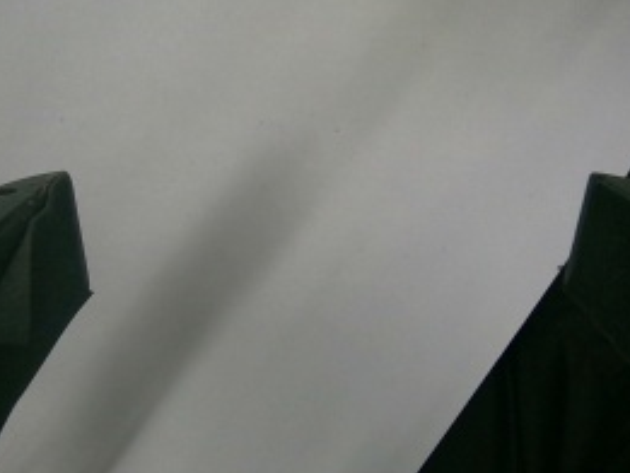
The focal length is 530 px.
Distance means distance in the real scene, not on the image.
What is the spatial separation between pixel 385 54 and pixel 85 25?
0.284 ft

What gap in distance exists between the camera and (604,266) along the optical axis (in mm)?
88

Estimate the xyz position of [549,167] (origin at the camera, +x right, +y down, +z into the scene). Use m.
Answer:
(0.082, -0.024, 0.185)

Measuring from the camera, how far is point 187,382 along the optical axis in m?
0.163

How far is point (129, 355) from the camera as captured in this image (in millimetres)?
157

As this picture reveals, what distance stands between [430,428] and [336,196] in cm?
9.2

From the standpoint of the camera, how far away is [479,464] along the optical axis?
0.907ft

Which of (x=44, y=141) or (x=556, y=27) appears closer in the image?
(x=44, y=141)

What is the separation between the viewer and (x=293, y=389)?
0.173 meters

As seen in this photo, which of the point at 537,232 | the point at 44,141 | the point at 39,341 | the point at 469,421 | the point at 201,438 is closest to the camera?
the point at 39,341

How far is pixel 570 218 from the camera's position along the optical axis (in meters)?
0.191

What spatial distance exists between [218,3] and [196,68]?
0.019 meters

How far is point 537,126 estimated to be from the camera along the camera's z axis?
0.181m

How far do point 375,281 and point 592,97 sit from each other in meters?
0.101

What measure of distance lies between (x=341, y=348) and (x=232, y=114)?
0.274 ft

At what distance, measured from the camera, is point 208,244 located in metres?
0.157

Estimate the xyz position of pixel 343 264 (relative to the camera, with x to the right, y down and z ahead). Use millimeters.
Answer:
(9, 9, 171)

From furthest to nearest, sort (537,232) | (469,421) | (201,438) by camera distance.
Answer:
(469,421) > (537,232) > (201,438)

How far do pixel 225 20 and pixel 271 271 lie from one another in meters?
0.075

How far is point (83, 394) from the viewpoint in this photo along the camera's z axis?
15.5cm

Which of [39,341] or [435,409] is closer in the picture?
[39,341]

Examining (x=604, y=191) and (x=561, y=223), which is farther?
(x=561, y=223)

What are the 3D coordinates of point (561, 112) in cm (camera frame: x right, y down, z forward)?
(8.6, -4.3, 18.3)
